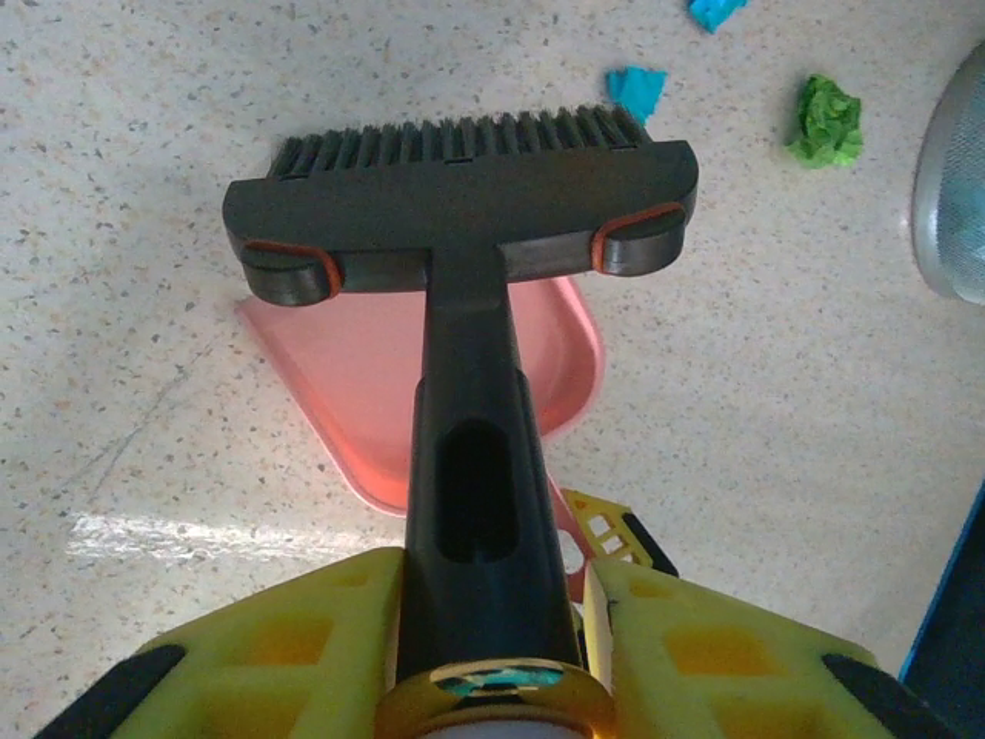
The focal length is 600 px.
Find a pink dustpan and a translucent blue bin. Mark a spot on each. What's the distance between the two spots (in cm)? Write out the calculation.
Pink dustpan: pixel (354, 385), depth ≈ 29.0 cm
Translucent blue bin: pixel (954, 170), depth ≈ 43.2 cm
Offset across the image ≈ 43.2 cm
Depth offset = 43.2 − 29.0 = 14.2 cm
Total distance = √(offset across the image² + depth offset²) = √(43.2² + 14.2²) = 45.5 cm
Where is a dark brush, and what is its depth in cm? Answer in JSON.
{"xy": [462, 200], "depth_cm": 15.4}
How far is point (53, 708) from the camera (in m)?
0.264
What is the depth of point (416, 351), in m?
0.300
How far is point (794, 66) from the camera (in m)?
0.368
